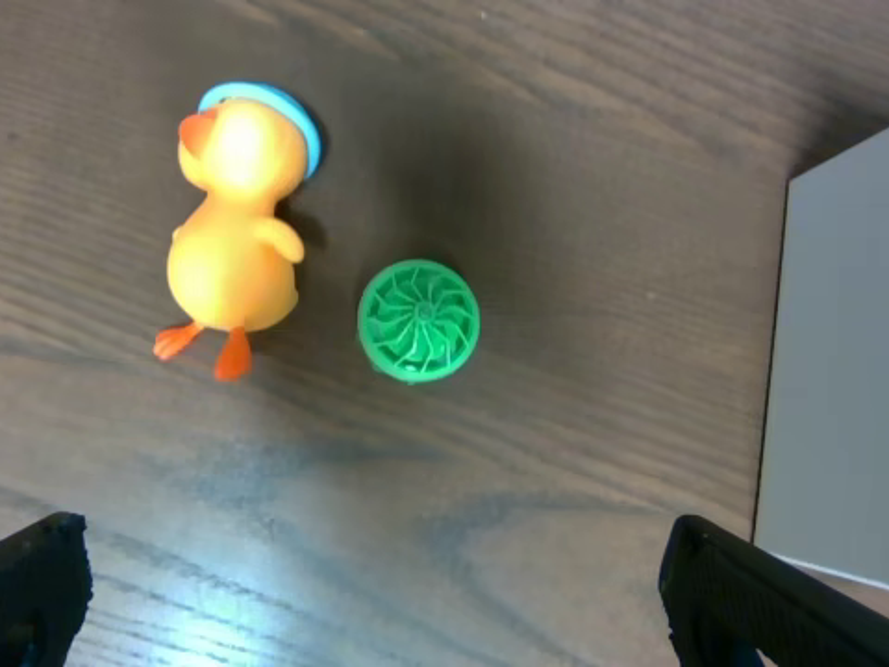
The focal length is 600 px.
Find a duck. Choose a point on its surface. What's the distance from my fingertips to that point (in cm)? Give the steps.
Where the fingertips would meet: at (361, 548), depth ≈ 9.5 cm
Duck: at (249, 141), depth ≈ 23.6 cm
Forward = object depth − fingertip depth = 23.6 − 9.5 = 14.1 cm
Right of the fingertips ≈ -4.6 cm
Down from the fingertips ≈ -11.0 cm
Total distance = √(forward² + right² + down²) = √(14.1² + (-4.6)² + (-11.0)²) = 18.5 cm
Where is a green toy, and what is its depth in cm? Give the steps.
Location: (419, 304)
Opposite edges: (418, 260), (418, 382)
Apparent span = 382 − 260 = 122 px
Real span ≈ 5.2 cm
Distance = focal length × real span / apparent span = 600 × 5.2 / 122 = 25.6 cm
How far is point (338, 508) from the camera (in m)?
0.262
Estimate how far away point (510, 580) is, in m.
0.263
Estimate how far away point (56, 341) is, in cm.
26.2
